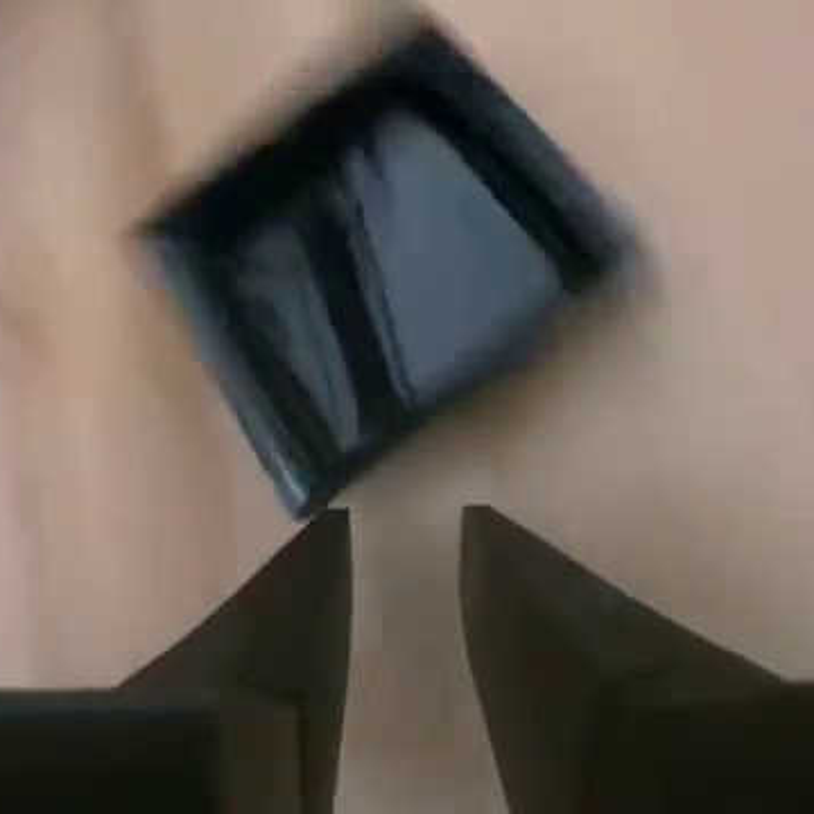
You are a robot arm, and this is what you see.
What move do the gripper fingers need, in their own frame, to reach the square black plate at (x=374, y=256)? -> 0.2 inches left, 1.5 inches up and 1.0 inches forward to get there.
